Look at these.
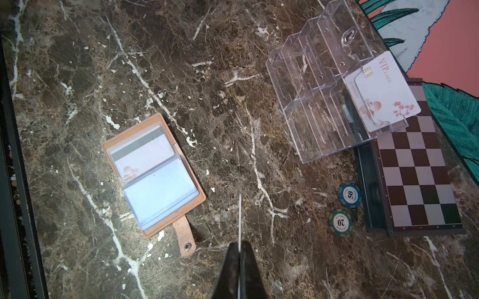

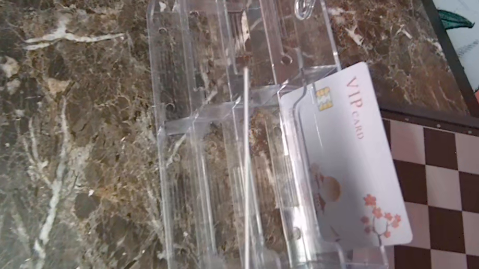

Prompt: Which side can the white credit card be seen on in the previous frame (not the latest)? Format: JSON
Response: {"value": "right"}

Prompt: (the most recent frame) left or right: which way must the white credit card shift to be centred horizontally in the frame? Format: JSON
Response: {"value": "left"}

